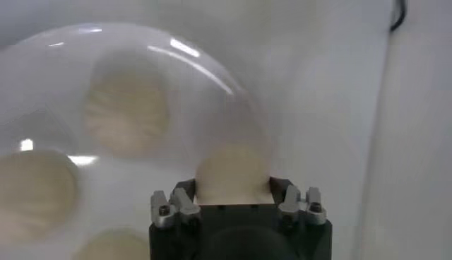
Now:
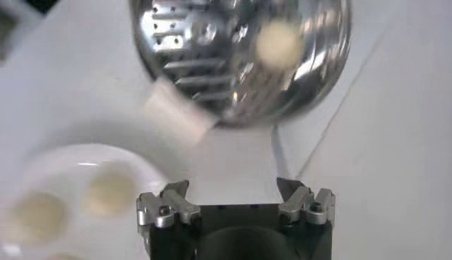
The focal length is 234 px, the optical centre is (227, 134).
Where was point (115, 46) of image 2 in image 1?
out of view
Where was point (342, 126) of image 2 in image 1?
out of view
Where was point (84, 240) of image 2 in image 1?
[98, 205]
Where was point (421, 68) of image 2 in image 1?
out of view
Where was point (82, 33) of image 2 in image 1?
out of view
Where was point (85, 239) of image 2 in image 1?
[98, 203]
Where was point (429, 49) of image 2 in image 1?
out of view
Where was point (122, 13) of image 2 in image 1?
out of view
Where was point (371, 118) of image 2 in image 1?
out of view
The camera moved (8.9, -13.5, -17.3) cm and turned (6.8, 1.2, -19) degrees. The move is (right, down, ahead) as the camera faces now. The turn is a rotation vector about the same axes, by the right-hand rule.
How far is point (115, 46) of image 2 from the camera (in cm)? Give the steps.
Same point in image 1: out of view, so can't triangulate
Depth ≈ 43.8 cm
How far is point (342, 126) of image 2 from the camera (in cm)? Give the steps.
Same point in image 1: out of view, so can't triangulate
Depth ≈ 57.0 cm
